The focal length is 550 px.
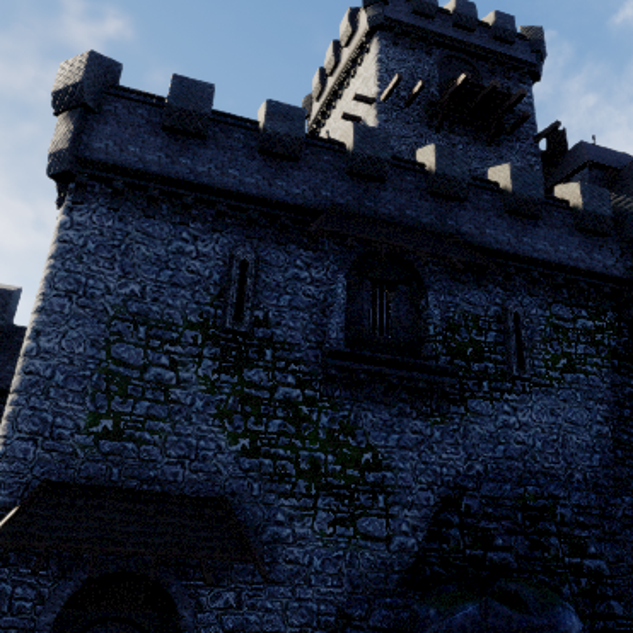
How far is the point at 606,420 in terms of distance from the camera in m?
18.8

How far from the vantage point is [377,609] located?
1414 centimetres

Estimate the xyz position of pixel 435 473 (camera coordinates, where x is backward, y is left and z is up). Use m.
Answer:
(-16.20, -3.33, -4.37)

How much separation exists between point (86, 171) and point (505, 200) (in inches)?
550

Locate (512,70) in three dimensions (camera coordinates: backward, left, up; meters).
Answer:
(-31.27, -11.25, 14.29)

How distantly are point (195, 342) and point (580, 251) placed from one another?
14.2 meters

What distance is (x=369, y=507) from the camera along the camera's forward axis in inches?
600

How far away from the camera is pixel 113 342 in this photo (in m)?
14.0

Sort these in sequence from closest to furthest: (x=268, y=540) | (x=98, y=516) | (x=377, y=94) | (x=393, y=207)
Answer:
(x=98, y=516) < (x=268, y=540) < (x=393, y=207) < (x=377, y=94)

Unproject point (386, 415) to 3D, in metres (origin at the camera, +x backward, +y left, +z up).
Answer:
(-16.17, -1.96, -2.77)

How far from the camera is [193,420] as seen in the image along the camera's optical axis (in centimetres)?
1423

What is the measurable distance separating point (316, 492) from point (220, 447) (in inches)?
110

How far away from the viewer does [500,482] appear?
16677mm

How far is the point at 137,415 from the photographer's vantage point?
1377cm

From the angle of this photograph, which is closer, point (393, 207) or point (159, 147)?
point (159, 147)

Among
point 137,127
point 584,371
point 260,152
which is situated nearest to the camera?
point 137,127

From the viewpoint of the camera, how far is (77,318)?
45.5 feet

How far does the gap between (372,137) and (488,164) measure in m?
12.8

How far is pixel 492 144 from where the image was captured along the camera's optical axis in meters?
28.9

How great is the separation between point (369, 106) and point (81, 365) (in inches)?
815

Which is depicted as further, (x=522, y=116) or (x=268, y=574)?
(x=522, y=116)

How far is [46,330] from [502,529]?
526 inches

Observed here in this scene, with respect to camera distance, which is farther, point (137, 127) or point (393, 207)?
point (393, 207)
